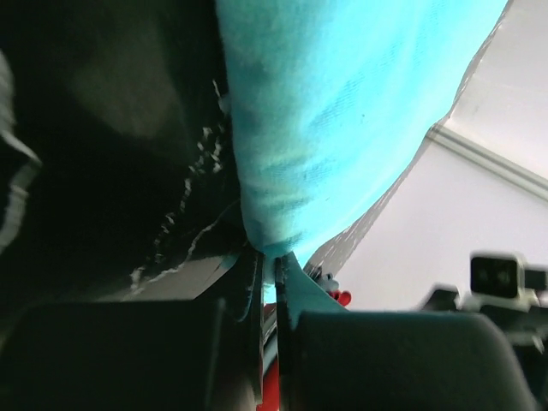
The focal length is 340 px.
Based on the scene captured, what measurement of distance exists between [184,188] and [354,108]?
0.059m

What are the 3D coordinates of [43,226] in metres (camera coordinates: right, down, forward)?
(-0.041, 0.003, 0.059)

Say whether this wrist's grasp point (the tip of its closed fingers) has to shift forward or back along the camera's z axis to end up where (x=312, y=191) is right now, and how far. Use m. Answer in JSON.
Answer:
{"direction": "back", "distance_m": 0.033}

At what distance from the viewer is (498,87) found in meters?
0.539

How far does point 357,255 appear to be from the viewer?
2.196 ft

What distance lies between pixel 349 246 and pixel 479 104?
0.364 m

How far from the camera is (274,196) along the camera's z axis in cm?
10.5

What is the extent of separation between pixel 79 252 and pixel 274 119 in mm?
53

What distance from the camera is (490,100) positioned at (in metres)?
0.570

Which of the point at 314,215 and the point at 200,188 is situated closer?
the point at 200,188

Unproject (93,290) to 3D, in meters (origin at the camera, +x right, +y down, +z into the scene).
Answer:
(-0.044, 0.020, 0.080)

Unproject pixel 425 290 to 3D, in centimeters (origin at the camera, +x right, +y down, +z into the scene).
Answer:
(28.5, 15.6, 63.1)

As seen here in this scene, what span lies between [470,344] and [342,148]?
90 mm

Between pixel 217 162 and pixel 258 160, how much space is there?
1.1 centimetres

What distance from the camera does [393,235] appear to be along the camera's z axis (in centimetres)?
66.9

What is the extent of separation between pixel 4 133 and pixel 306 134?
6.7cm

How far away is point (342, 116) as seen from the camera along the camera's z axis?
103mm

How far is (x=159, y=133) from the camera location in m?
0.069

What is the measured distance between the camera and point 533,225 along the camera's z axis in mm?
632

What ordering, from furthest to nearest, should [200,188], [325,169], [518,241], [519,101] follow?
[518,241]
[519,101]
[325,169]
[200,188]

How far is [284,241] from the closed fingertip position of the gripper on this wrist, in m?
0.026

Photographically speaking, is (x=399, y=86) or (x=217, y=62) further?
(x=399, y=86)

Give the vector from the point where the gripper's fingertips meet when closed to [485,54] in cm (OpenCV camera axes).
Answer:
(32.4, -25.7, 35.8)

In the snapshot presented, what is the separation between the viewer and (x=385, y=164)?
16.9 cm

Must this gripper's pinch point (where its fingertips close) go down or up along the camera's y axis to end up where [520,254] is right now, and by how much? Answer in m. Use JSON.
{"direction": "down", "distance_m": 0.067}

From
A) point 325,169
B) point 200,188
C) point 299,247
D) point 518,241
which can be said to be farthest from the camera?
point 518,241

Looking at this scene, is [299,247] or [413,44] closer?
[413,44]
